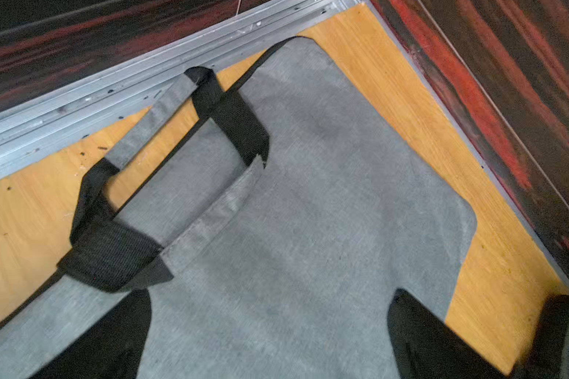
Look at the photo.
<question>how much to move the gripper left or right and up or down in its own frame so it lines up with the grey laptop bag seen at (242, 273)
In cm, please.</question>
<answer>left 1.3 cm, down 7.2 cm</answer>
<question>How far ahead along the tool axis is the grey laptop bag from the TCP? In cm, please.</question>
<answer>approximately 7.1 cm</answer>
